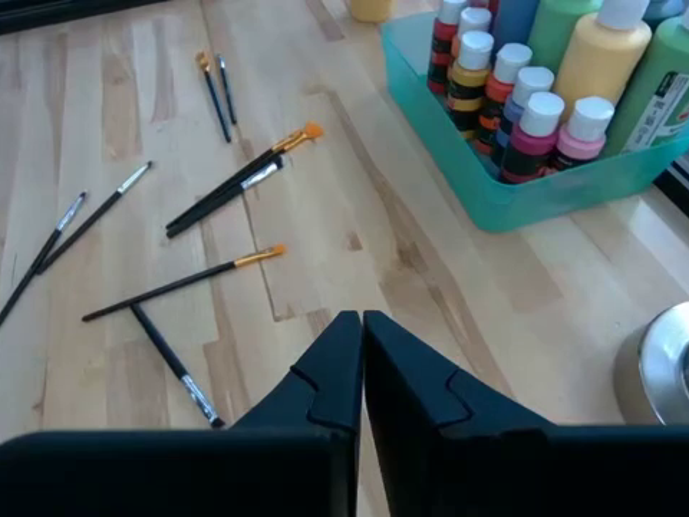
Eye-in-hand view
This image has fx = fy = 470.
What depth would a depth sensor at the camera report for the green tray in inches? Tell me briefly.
Its depth is about 14.2 inches.
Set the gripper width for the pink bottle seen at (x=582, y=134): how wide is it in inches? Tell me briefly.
Maybe 1.3 inches.
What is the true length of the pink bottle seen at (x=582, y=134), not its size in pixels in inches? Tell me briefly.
Approximately 2.0 inches.
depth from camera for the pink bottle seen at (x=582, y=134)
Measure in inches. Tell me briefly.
Its depth is about 13.1 inches.
